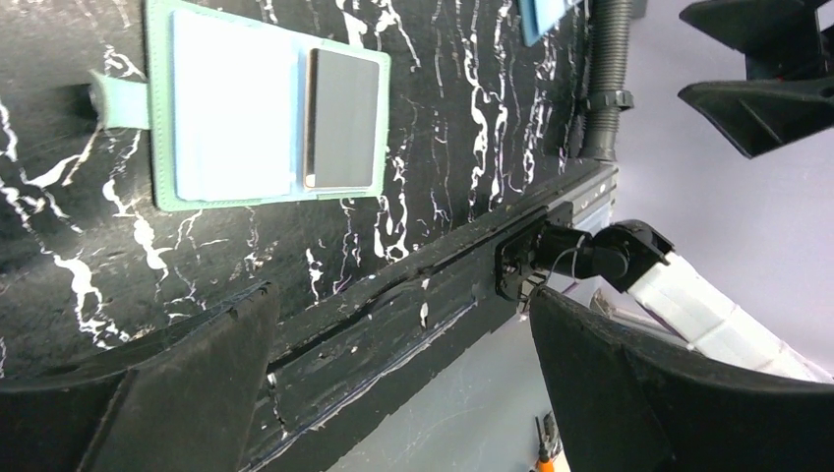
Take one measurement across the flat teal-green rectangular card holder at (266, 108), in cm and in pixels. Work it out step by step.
Actual size ≈ 17.5 cm
Edge pixels: (95, 105), (388, 105)
Size in the image = 388 − 95 = 293 px
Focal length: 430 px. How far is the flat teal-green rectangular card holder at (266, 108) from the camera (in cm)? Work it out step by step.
Distance from the camera = focal length × actual size / size in the image = 430 × 17.5 / 293 = 25.7 cm
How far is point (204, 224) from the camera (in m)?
0.242
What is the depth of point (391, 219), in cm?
35.8
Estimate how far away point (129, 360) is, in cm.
7.8
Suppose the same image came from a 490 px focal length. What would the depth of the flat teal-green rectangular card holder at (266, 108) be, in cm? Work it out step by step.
Distance from the camera = focal length × actual size / size in the image = 490 × 17.5 / 293 = 29.3 cm
